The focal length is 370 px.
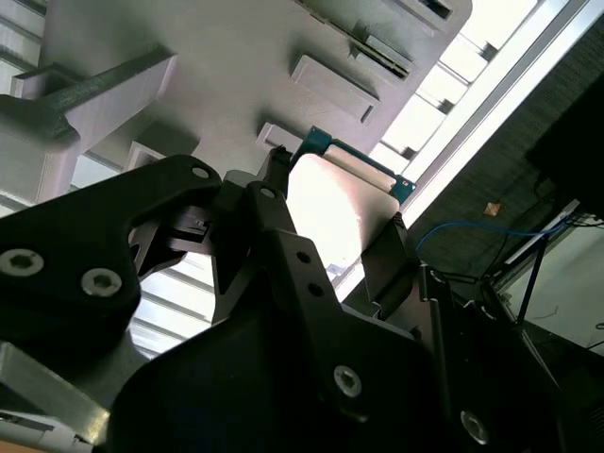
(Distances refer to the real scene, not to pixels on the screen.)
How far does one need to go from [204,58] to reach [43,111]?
0.127 m

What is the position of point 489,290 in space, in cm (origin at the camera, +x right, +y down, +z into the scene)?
(62.1, 21.7, 122.6)

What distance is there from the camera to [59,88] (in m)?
0.236

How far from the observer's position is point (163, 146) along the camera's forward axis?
9.24 inches

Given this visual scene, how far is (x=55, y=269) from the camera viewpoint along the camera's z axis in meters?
0.063

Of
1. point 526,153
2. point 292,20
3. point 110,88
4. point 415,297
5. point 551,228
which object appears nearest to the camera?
point 415,297

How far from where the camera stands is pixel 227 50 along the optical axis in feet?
0.750

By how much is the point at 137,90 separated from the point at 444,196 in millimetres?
1162

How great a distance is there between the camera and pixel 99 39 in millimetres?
227

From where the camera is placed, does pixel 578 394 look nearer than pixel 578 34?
No

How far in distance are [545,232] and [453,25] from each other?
972 mm

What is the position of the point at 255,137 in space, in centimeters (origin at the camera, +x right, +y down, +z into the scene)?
(-3.2, -6.0, 25.9)

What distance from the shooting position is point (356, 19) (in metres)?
0.218

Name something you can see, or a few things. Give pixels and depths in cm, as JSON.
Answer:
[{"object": "cpu", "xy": [342, 193], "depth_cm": 14.4}]

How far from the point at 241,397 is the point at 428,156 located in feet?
0.814

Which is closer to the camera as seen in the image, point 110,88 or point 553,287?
point 110,88

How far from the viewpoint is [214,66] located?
234mm

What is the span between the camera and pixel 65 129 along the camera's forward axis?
0.412ft
